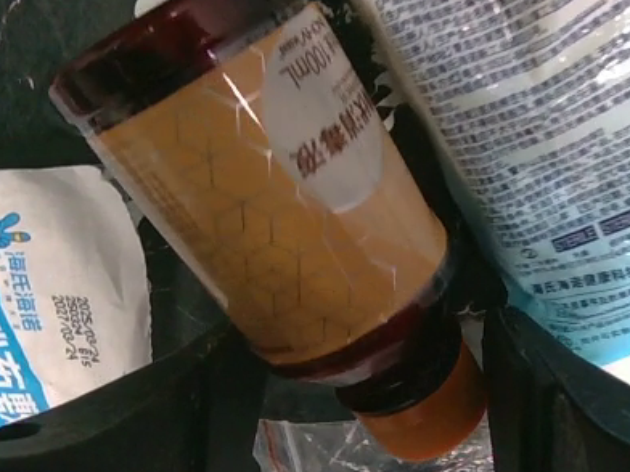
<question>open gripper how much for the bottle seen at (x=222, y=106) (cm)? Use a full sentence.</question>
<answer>The bottle seen at (x=222, y=106) is approximately 4.0 centimetres in width.</answer>
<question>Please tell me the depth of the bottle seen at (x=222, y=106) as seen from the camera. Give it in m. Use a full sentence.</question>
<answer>Along the camera's viewing axis, the bottle seen at (x=222, y=106) is 0.089 metres out.</answer>
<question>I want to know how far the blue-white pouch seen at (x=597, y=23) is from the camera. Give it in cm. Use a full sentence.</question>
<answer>The range from the camera to the blue-white pouch seen at (x=597, y=23) is 10.4 centimetres.</answer>
